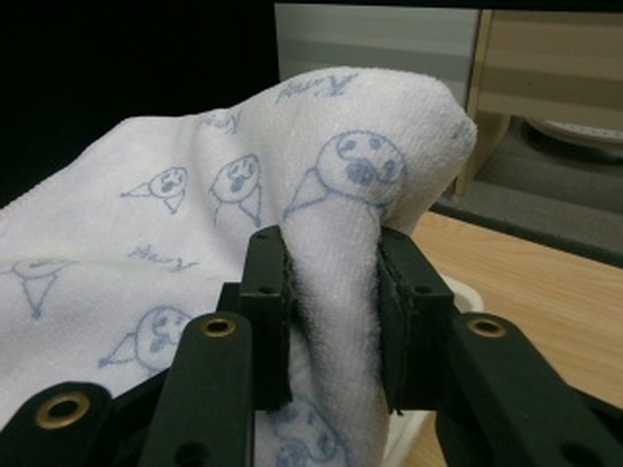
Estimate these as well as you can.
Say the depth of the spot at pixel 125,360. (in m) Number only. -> 0.090
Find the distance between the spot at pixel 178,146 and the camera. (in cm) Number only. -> 17.4
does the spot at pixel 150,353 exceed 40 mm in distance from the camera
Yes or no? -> Yes.
